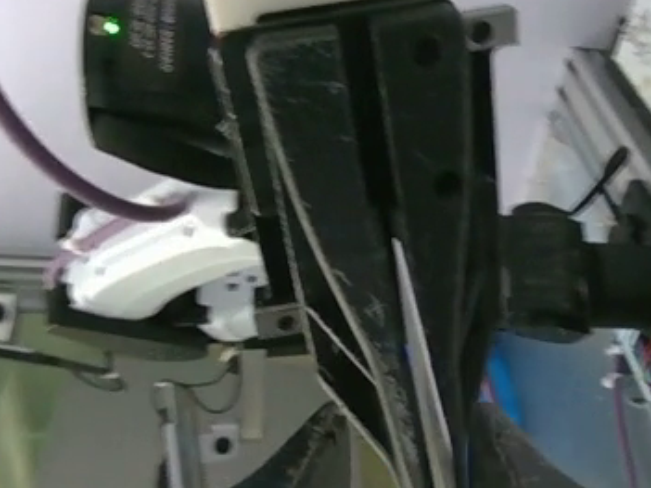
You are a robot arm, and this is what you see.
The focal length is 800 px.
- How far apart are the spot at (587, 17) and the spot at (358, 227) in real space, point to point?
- 26.0 in.
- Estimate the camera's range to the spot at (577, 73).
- 30.1 in.
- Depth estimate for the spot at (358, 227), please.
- 7.7 in.
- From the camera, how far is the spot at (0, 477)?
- 180.9 in.
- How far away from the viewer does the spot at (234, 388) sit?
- 39.7 in.
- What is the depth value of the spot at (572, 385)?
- 28.7 in.
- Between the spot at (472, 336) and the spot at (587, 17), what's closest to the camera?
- The spot at (472, 336).
